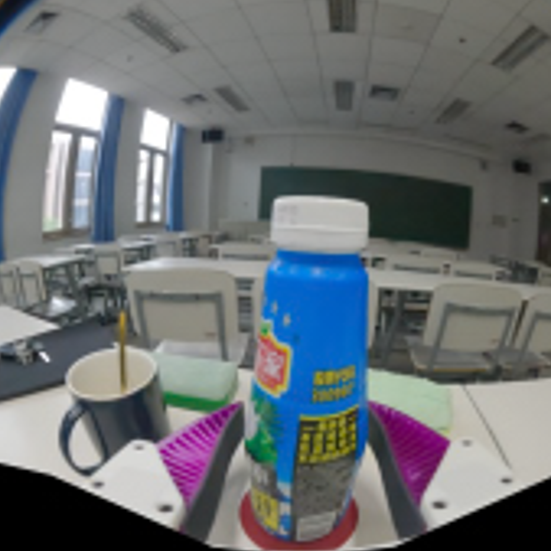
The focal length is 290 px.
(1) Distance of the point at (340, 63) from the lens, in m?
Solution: I'd estimate 2.683 metres.
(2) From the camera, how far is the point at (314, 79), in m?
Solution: 3.218 metres.
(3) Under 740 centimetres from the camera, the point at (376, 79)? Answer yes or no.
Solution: yes
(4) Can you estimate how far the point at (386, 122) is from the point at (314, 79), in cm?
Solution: Just about 203.6 centimetres.
